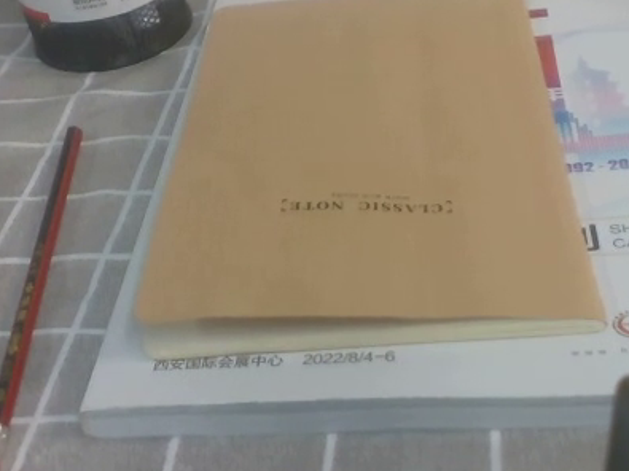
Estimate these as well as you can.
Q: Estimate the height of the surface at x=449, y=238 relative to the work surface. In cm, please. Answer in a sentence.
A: The surface at x=449, y=238 is 2.3 centimetres above the work surface.
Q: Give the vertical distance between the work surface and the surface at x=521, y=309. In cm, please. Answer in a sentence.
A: Relative to the work surface, the height of the surface at x=521, y=309 is 2.1 centimetres.
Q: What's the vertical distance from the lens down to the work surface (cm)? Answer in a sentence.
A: The camera is 22.6 centimetres above the work surface.
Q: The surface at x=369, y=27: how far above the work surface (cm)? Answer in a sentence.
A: The surface at x=369, y=27 is 2.5 centimetres above the work surface.
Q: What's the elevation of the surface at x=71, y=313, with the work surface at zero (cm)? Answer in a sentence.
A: Measured up from the work surface, the surface at x=71, y=313 is at 0.0 centimetres.
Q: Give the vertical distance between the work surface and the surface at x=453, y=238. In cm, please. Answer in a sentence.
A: Measured up from the work surface, the surface at x=453, y=238 is at 2.3 centimetres.
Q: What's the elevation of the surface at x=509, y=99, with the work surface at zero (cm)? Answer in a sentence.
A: Relative to the work surface, the height of the surface at x=509, y=99 is 2.1 centimetres.
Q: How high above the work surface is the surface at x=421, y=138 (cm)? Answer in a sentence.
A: Relative to the work surface, the height of the surface at x=421, y=138 is 2.5 centimetres.
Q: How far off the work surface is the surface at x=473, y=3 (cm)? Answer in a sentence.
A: The surface at x=473, y=3 is 2.3 centimetres above the work surface.
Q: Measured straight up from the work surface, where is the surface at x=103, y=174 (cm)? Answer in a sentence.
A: Measured up from the work surface, the surface at x=103, y=174 is at 0.0 centimetres.
